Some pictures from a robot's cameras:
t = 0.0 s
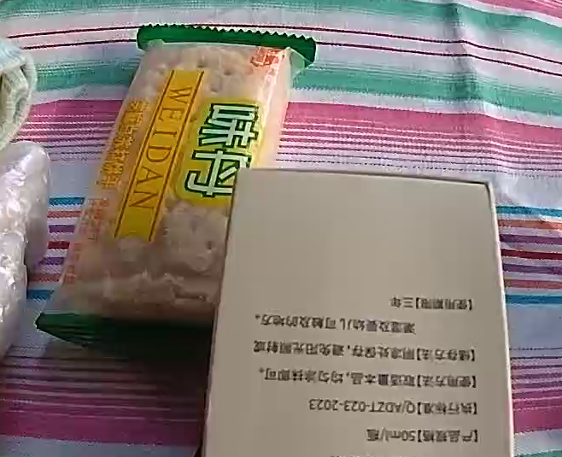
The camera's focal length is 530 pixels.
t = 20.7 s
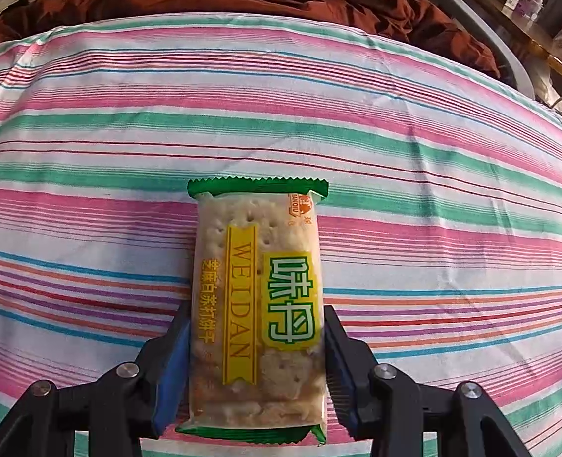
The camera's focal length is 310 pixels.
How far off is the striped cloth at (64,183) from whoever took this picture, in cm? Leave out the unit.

13.8

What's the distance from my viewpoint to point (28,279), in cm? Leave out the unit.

11.2

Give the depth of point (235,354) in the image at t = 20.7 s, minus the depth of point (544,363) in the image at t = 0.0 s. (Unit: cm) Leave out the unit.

-4.1

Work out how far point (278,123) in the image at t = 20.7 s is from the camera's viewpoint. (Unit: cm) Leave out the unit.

17.8

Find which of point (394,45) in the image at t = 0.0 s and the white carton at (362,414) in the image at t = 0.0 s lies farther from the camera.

point (394,45) in the image at t = 0.0 s

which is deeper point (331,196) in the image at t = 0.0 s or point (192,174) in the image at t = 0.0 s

point (192,174) in the image at t = 0.0 s

